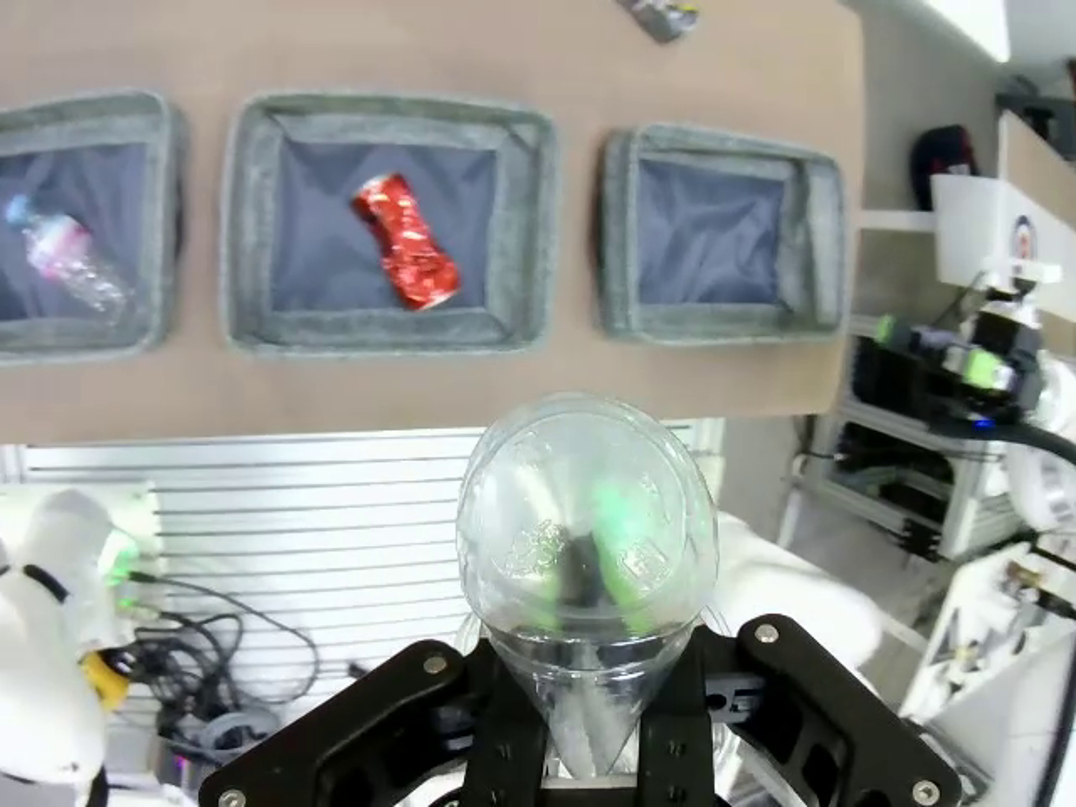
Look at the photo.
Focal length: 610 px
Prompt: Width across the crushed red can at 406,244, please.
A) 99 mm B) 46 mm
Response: B

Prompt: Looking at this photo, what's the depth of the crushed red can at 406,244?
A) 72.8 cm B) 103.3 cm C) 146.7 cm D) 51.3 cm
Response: D

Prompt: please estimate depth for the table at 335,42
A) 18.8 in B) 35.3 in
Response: A

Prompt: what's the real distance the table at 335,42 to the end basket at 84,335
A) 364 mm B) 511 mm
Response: A

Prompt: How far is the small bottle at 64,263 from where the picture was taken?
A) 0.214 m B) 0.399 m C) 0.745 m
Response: B

